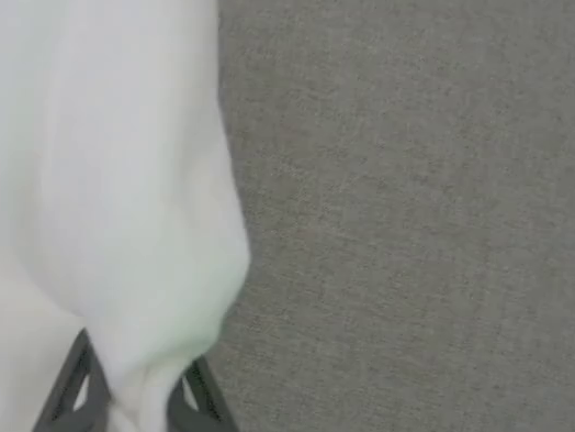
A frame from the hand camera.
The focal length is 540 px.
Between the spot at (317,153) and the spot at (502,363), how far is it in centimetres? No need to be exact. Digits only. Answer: 10
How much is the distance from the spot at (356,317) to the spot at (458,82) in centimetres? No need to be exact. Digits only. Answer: 10
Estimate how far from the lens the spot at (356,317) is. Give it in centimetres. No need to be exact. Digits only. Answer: 20
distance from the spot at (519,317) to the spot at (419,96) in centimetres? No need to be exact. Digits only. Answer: 9
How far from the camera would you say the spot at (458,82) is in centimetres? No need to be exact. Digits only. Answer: 23
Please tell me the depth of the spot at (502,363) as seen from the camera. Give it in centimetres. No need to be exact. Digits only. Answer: 22
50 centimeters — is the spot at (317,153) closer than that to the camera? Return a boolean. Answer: True
